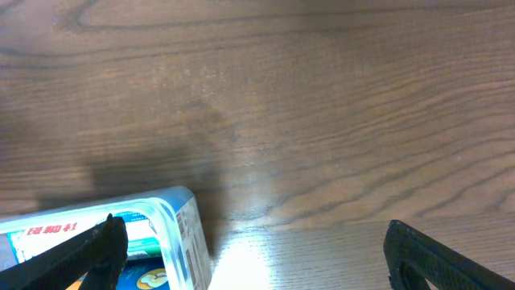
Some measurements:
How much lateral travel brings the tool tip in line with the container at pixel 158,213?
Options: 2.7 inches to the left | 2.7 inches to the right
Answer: 2.7 inches to the left
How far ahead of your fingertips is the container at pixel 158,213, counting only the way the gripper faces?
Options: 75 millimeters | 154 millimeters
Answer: 75 millimeters
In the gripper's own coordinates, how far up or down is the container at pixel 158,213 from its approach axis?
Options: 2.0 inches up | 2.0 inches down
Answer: 2.0 inches down
